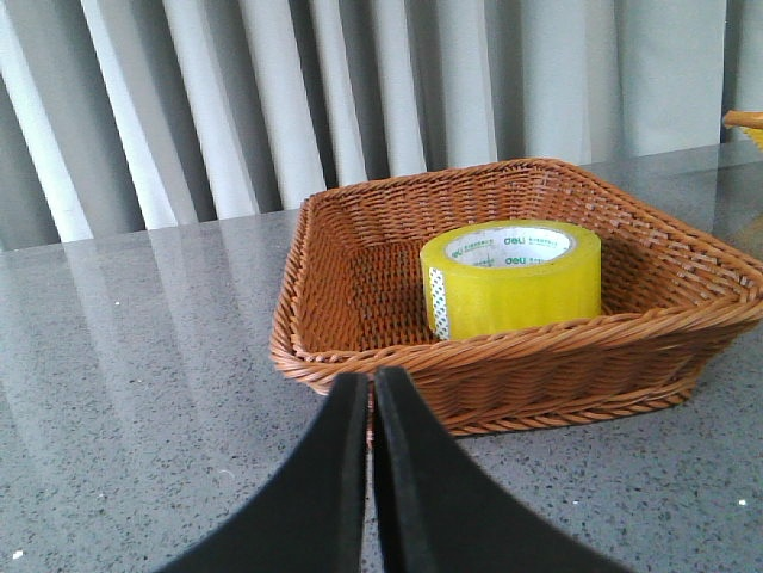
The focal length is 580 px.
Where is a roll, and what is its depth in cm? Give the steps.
Position in the image: (512, 278)
Edge pixels: (423, 288), (600, 260)
Size in the image = √((600 − 423)² + (288 − 260)²) = 179 px
Physical size ≈ 10.5 cm
Distance = focal length × physical size / size in the image = 580 × 10.5 / 179 = 34.0 cm
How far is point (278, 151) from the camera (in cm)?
75.4
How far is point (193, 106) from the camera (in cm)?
72.4
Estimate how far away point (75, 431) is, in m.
0.349
